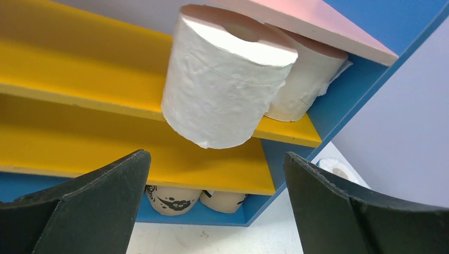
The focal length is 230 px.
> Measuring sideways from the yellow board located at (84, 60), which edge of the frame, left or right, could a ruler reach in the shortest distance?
left
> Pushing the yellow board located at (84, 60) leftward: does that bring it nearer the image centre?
no
